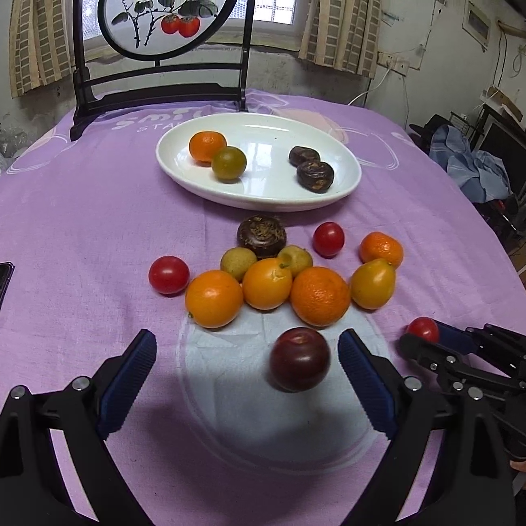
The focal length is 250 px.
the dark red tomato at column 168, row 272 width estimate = 0.03 m
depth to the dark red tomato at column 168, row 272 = 0.17 m
